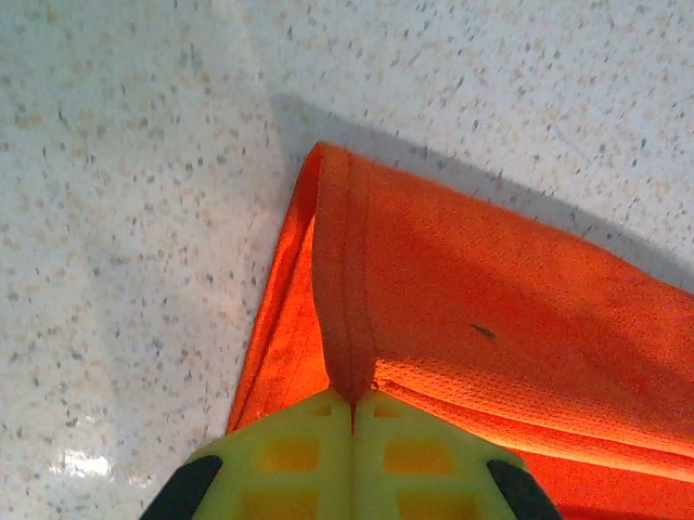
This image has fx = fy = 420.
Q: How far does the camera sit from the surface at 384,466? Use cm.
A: That's 6.3 cm.
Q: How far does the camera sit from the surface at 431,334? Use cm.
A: 15.0 cm.
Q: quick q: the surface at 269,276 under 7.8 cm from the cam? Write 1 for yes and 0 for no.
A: 0
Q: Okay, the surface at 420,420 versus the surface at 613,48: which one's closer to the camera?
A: Going with the surface at 420,420.
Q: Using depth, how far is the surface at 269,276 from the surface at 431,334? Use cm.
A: 6.8 cm or so.
